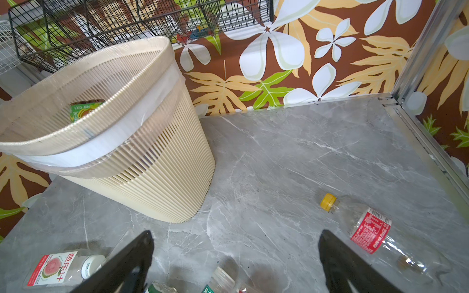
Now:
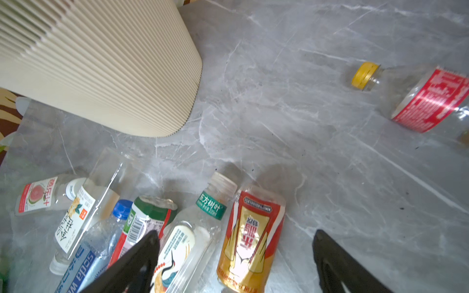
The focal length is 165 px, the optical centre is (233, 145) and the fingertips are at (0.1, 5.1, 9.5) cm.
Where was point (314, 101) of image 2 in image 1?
[297, 212]
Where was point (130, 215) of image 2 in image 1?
out of view
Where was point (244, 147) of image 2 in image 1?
[242, 244]
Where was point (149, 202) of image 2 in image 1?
[160, 290]
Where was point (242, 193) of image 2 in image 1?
[240, 291]
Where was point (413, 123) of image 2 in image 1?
[362, 246]
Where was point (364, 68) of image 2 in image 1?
[327, 198]
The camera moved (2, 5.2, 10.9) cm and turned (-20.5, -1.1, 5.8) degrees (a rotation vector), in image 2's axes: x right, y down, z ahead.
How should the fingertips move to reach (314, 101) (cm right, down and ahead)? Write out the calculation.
Match in image 1: (297, 212)
Lens distortion: small, but non-square pixels can throw off triangulation
Estimated depth ≈ 25.7 cm
Right of the camera ≈ 12.7 cm
Down from the camera ≈ -6.5 cm
From the fingertips = (right, down, depth) - fingertips = (12.7, -6.5, 25.7) - (0.1, 5.1, 9.5) = (12.6, -11.6, 16.2) cm
Between the fingers? no
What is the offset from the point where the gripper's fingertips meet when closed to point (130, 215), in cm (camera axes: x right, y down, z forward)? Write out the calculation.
Match in image 1: out of view, so can't triangulate
Estimated depth ≈ 22.2 cm
Right of the camera ≈ -14.0 cm
Down from the camera ≈ 8.8 cm
From the fingertips = (right, down, depth) - fingertips = (-14.0, 8.8, 22.2) - (0.1, 5.1, 9.5) = (-14.1, 3.7, 12.7) cm
Between the fingers? no
